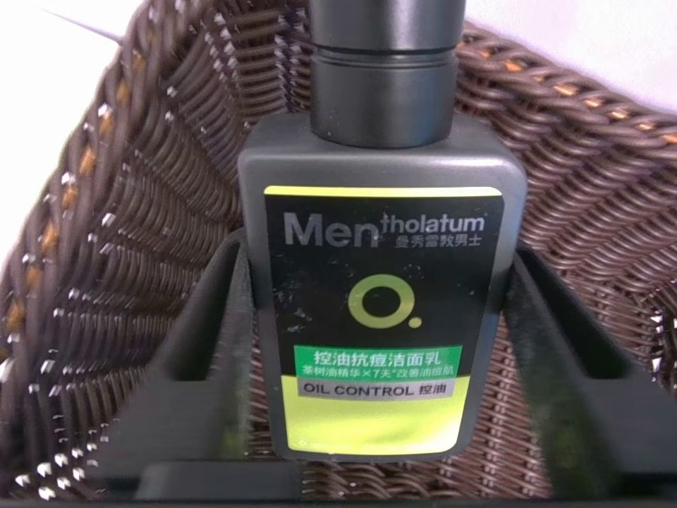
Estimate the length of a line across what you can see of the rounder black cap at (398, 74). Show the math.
True span: about 3.3 cm
Opposite edges: (312, 74), (455, 74)
Span in the image = 455 - 312 = 143 px
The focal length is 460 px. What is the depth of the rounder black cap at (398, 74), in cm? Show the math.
Distance = focal length * true span / span in the image = 460 * 3.3 / 143 = 10.6 cm
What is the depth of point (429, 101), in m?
0.103
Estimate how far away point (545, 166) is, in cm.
18.2
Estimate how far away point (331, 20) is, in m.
0.098
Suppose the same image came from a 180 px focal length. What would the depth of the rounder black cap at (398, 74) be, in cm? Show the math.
Distance = focal length * true span / span in the image = 180 * 3.3 / 143 = 4.2 cm
